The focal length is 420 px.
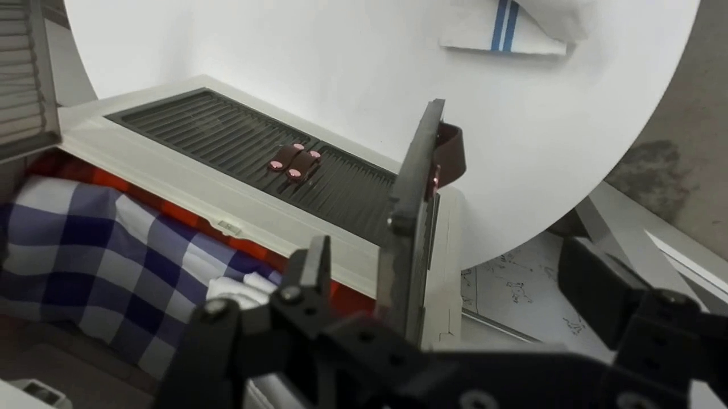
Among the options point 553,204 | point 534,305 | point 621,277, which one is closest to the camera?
point 621,277

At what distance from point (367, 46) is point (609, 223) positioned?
0.700 m

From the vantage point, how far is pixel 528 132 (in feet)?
1.988

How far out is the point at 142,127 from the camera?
0.474 m

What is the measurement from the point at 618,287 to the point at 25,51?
0.467 metres

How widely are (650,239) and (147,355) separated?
1.093m

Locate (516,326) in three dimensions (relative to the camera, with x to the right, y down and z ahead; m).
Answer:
(0.352, 0.282, 0.968)

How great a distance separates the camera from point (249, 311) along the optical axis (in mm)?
116

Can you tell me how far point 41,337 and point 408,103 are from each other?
56.2cm

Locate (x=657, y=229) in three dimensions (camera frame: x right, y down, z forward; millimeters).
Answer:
(816, 66, 1165)

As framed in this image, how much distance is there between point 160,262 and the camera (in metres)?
0.446

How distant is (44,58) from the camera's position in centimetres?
37.8

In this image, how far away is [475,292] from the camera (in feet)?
3.401

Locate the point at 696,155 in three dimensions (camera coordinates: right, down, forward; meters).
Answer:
(0.977, -0.147, 1.230)

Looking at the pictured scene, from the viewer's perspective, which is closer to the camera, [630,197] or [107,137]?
[107,137]

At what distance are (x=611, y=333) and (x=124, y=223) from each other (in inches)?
17.53

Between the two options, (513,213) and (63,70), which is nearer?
(513,213)

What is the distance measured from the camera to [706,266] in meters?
1.091

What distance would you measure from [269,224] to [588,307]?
308mm

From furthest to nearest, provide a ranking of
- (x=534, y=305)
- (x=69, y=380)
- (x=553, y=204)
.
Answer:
(x=534, y=305), (x=553, y=204), (x=69, y=380)

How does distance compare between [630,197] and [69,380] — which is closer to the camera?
[69,380]

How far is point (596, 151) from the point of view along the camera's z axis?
0.596 metres

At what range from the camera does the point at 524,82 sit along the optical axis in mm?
579
